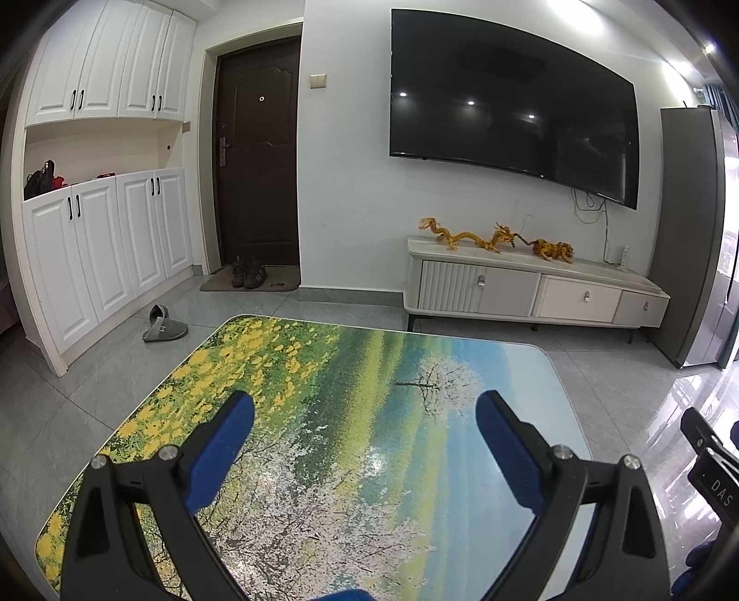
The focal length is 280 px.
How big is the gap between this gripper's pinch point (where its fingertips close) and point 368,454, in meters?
0.172

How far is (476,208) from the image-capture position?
4.267ft

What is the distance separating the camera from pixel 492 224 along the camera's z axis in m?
1.325

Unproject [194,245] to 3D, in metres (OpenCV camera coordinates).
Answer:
(-1.422, -0.551, 1.996)

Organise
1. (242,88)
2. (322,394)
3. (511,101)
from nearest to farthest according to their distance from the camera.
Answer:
(322,394), (511,101), (242,88)

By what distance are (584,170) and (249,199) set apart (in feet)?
7.693

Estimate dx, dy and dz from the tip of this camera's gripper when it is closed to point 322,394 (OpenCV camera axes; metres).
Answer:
(-0.054, 0.068, 0.212)

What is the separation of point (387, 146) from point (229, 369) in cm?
127.1

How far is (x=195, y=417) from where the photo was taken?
28.6cm

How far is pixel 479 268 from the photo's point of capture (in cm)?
115.6

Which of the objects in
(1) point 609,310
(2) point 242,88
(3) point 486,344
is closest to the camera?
(3) point 486,344

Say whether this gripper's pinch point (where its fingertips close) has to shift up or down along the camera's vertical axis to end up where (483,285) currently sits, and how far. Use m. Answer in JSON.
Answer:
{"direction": "up", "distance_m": 0.154}

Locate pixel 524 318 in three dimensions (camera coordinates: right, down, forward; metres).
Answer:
(0.781, 0.034, 1.239)

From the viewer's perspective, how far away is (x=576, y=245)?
129.4 centimetres

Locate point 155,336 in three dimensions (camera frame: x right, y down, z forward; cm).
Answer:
(-108.8, 12.9, 116.9)

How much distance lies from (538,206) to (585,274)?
441 mm

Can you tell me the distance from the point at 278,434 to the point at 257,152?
2216 millimetres

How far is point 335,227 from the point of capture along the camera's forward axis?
1.455m

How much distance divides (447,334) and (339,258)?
70.3cm

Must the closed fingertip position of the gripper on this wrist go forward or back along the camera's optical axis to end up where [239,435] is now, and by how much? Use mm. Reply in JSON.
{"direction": "back", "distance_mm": 45}

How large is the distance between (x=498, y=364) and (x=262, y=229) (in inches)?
84.77

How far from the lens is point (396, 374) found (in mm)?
377

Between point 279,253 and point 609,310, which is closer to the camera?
point 609,310

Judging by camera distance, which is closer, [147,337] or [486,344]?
[486,344]

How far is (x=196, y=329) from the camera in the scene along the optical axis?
52.11 inches

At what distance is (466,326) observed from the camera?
4.660 feet

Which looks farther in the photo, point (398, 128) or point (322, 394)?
point (398, 128)
